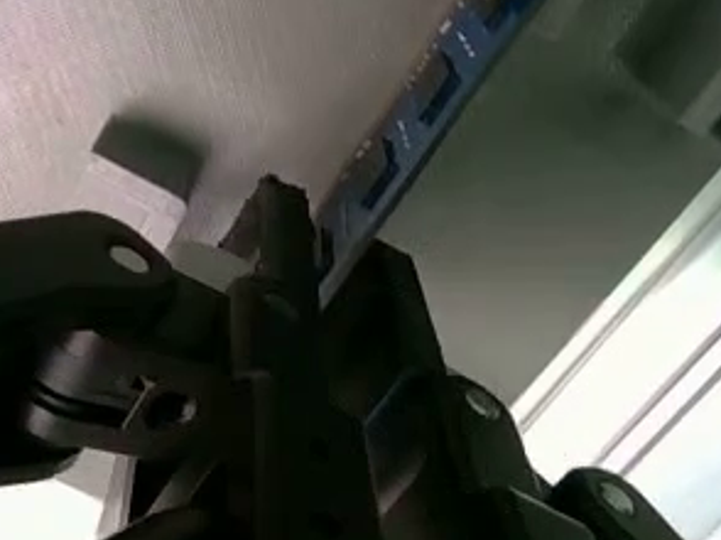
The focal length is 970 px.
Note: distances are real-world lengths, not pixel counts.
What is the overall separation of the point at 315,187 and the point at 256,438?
0.263 ft

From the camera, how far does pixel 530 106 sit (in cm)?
15.9

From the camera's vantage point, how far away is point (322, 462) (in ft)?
0.29

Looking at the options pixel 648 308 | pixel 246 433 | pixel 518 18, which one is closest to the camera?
pixel 246 433

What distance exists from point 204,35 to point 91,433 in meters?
0.07

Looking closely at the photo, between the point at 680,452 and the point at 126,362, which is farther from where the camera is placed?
the point at 680,452

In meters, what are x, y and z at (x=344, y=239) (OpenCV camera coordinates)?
(-0.003, -0.004, 0.147)

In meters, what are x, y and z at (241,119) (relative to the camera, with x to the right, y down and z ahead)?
(-0.019, -0.024, 0.157)

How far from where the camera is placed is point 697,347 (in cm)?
18.9

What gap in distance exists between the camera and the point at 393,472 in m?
0.12

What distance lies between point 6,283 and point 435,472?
2.05 inches

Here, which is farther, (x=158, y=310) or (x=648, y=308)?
(x=648, y=308)

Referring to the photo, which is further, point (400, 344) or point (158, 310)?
point (400, 344)

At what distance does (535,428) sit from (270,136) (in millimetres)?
82

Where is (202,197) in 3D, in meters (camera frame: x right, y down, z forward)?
(-0.027, -0.012, 0.163)

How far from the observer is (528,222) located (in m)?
0.17

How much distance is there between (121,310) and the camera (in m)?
0.10

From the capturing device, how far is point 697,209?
176 millimetres

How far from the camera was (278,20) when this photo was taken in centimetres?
15.0

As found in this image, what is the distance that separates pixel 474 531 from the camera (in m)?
0.10

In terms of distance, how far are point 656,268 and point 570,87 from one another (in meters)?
0.04

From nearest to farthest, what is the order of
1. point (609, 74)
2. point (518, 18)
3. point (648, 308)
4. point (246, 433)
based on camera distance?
point (246, 433), point (518, 18), point (609, 74), point (648, 308)

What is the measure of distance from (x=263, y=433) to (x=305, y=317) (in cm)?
2.8
